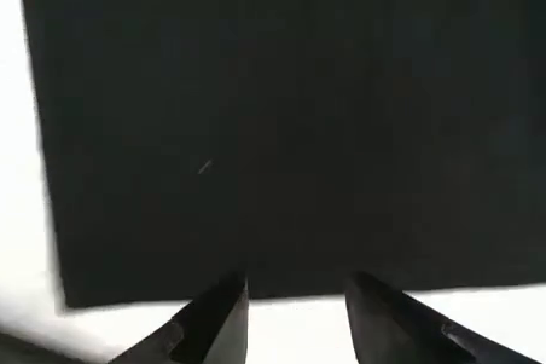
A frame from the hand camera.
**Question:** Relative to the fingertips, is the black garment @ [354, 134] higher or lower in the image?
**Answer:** Higher.

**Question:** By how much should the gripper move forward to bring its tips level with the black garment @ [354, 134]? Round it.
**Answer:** About 8 cm.

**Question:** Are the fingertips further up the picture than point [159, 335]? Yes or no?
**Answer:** Yes.

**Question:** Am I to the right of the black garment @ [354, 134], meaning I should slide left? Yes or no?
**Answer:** no

